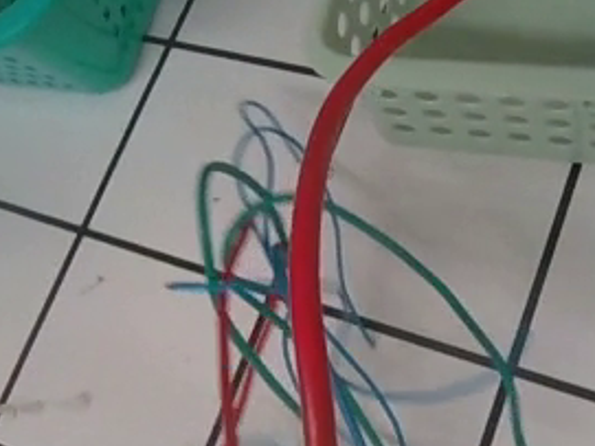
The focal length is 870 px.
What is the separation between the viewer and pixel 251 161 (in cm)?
38.0

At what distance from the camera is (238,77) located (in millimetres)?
398

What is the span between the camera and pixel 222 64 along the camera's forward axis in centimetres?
40.3

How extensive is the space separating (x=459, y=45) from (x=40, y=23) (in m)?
0.170

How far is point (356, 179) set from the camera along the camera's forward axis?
360 millimetres

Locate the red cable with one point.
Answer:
[312, 269]

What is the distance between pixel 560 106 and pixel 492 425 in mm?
114

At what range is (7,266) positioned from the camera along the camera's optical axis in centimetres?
39.9

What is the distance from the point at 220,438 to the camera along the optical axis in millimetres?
338

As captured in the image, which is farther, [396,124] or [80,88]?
[80,88]

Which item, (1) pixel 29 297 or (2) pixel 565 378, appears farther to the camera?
(1) pixel 29 297

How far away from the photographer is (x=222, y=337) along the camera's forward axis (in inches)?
13.88

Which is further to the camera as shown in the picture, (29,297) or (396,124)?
(29,297)

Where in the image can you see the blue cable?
(251, 137)

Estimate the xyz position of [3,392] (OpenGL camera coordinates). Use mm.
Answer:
(-127, -73, -376)

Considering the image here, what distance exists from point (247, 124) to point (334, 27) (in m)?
0.097

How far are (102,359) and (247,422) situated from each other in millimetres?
73

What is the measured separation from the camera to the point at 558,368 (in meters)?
0.308

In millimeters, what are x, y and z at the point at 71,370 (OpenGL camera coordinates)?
(-96, -63, -369)
